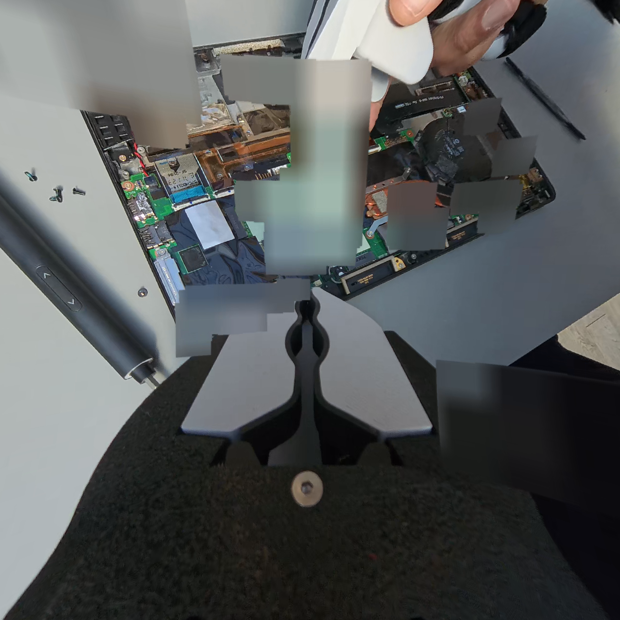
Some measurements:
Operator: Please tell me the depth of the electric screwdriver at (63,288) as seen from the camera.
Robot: 13 cm.
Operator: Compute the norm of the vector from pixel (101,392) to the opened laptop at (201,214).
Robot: 11 cm.
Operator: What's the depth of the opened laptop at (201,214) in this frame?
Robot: 16 cm.
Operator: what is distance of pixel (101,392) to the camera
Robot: 14 cm.
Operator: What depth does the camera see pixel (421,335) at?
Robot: 19 cm.
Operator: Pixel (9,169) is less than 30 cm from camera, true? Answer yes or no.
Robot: Yes.
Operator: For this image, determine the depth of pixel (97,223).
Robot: 16 cm.
